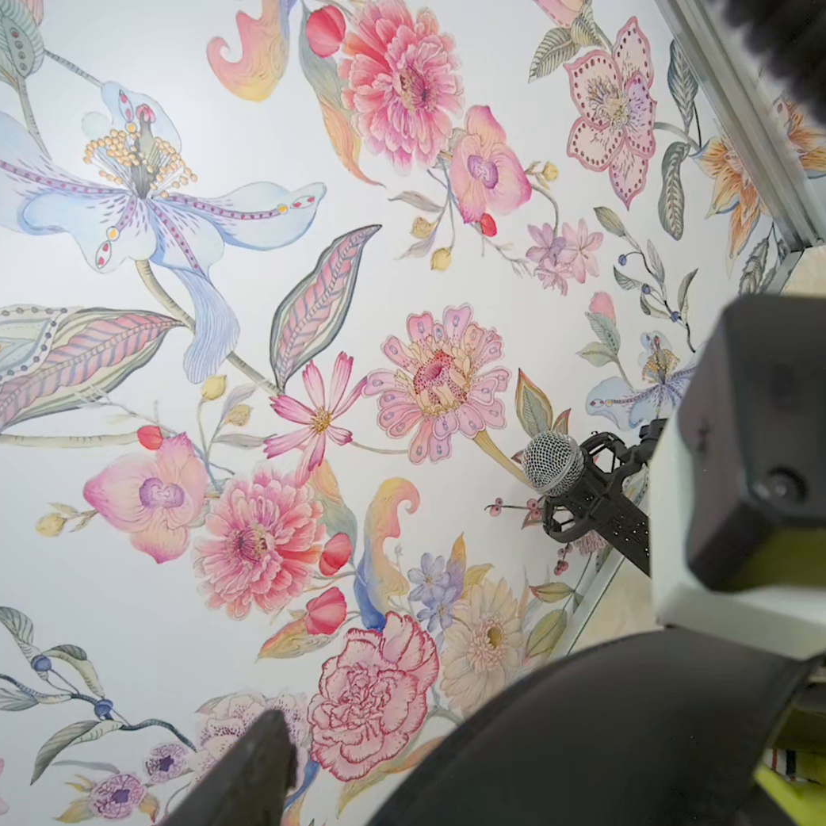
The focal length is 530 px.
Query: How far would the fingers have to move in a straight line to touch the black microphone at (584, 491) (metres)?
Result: 0.343m.
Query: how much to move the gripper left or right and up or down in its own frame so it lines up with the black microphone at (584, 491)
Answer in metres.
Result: 0.085m right, 0.141m down.
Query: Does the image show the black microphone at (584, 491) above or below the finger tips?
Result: Above.
